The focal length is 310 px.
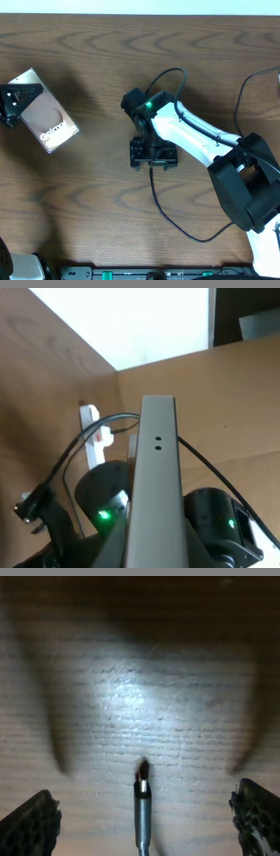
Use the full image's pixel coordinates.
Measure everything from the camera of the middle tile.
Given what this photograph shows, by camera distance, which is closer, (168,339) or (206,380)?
(168,339)

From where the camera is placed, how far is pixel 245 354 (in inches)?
41.06

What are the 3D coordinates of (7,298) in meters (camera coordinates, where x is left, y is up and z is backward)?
(0.224, 0.219, -0.533)

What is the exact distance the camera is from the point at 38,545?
1.601 feet

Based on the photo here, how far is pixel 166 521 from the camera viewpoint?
0.257ft

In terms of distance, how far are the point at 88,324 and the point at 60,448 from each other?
36.5 cm

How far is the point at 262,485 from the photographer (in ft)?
3.262

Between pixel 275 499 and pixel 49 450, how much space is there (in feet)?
2.479

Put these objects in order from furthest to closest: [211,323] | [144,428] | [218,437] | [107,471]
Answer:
[218,437] → [211,323] → [107,471] → [144,428]

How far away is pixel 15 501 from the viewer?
45.4cm

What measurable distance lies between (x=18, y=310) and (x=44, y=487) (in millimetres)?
358

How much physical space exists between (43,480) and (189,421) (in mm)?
647

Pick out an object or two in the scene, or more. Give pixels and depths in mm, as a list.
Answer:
- phone [158, 471]: 94 mm

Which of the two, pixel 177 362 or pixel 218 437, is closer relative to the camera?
pixel 218 437

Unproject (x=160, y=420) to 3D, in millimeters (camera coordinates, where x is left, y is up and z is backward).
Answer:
(-8, 3, -118)

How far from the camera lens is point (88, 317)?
777mm

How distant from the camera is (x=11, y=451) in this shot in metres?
0.467

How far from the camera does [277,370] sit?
3.315 ft
